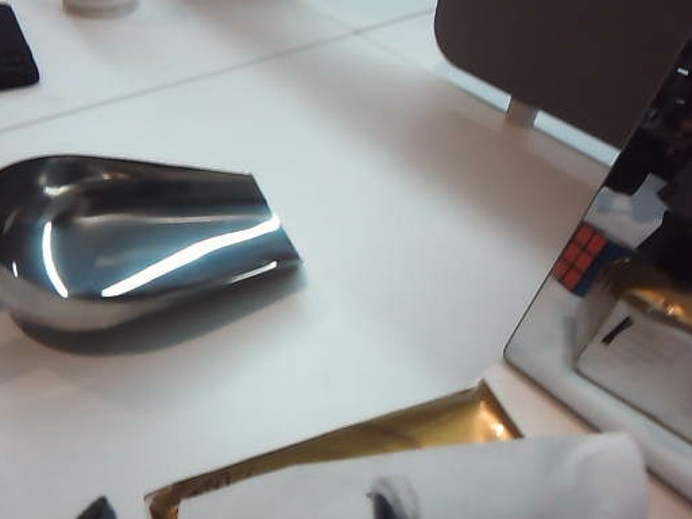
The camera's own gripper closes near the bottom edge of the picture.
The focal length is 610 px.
From the look of it, the tissue is 15 centimeters from the camera.
In this image, the steel scoop sits on the gripper's left.
The left/right displacement of the tissue relative to the tool tip is 4 centimeters right.
The forward offset of the box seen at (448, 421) from the gripper's fingertips along the gripper's pointing direction is 10 centimeters.
Only counting the approach direction, the steel scoop is forward of the fingertip plane by 23 centimeters.
